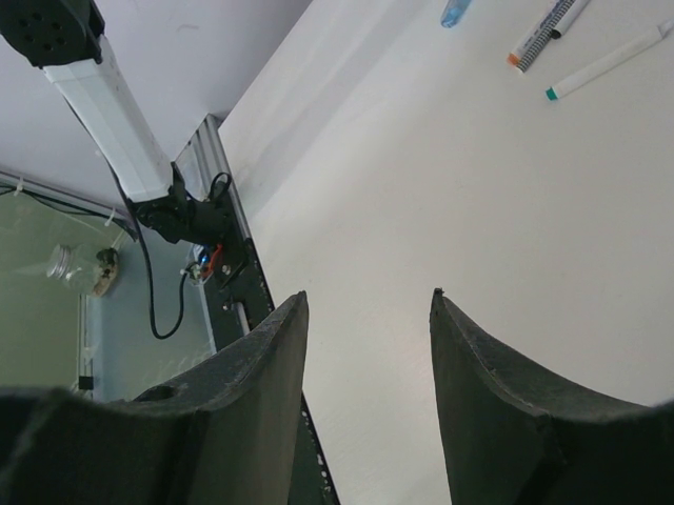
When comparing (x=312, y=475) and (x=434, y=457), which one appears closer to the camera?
(x=434, y=457)

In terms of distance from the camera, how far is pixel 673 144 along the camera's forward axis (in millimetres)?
310

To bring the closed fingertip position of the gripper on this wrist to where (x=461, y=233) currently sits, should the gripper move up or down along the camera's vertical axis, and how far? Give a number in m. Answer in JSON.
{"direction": "up", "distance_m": 0.035}

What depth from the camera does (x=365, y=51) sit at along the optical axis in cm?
61.1

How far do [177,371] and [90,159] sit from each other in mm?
472

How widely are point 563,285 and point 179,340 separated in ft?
1.93

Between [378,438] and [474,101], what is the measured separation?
34.5 centimetres

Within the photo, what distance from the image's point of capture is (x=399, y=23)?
22.69 inches

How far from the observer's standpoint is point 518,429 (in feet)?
0.19

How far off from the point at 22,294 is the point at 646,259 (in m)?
1.32

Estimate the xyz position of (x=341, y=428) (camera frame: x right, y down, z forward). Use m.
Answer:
(0.006, 0.177, 0.457)

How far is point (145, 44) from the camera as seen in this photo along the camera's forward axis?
798mm

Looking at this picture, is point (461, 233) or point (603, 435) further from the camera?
point (461, 233)

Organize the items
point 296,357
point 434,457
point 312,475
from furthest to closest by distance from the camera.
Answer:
point 312,475 → point 434,457 → point 296,357

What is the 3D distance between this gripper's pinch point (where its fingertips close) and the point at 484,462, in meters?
0.08

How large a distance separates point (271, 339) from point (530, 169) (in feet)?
1.15

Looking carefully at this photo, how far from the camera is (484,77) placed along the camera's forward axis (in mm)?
452

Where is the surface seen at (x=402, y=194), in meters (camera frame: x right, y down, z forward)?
(0.072, -0.063, 0.487)

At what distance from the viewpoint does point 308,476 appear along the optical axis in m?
0.47

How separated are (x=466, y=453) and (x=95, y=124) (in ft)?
1.77

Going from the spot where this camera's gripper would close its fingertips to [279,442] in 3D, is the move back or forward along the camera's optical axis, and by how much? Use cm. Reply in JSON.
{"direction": "back", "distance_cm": 4.7}

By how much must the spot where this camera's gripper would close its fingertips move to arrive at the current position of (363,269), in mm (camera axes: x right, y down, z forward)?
(19, 2, 348)

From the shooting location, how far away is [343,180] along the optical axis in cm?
56.5

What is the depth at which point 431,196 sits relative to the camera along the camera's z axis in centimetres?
45.9

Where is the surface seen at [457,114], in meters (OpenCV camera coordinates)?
(0.126, -0.144, 0.464)

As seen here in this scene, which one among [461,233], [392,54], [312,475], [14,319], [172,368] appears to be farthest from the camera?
[14,319]

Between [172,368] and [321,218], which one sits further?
[172,368]
